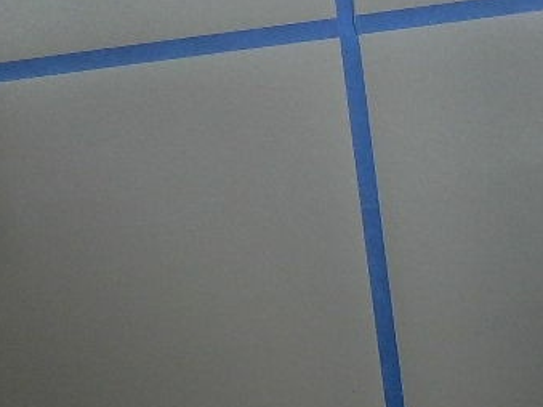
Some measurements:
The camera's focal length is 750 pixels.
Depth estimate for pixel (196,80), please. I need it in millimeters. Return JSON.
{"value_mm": 398}

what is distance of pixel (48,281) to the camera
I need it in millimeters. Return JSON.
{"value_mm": 405}

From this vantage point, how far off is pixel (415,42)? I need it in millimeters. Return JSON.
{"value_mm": 385}

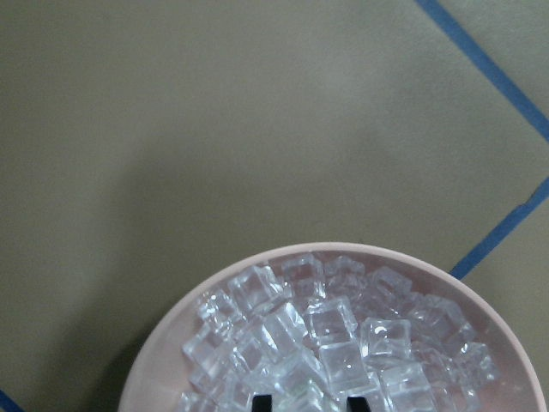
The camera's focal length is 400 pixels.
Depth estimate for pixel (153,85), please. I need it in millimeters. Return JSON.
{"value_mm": 267}

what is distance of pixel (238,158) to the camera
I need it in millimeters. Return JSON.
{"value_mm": 270}

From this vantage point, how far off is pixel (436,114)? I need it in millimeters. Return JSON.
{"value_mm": 265}

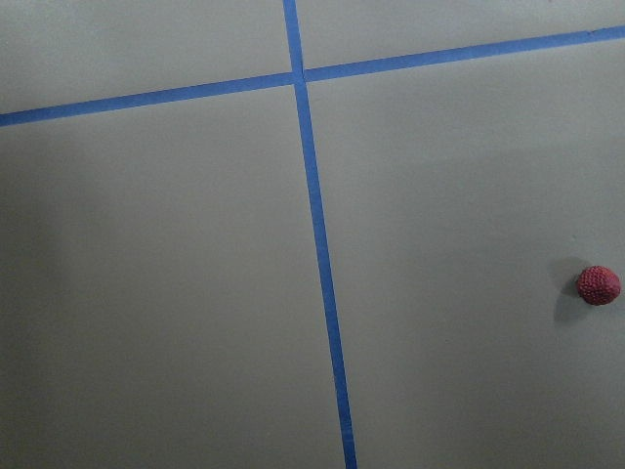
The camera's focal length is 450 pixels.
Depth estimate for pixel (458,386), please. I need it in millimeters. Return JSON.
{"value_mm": 383}

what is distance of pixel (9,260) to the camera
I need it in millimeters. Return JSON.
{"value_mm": 379}

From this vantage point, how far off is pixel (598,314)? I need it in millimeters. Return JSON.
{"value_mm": 377}

